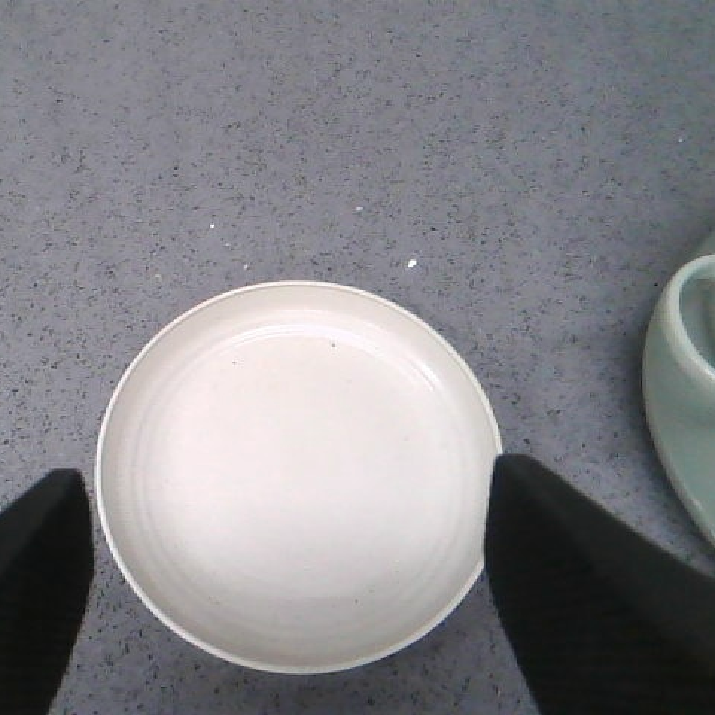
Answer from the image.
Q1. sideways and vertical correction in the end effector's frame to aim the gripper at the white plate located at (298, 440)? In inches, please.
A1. right: 0.5 inches, down: 4.8 inches

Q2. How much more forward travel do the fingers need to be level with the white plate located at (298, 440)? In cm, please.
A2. 22.9 centimeters

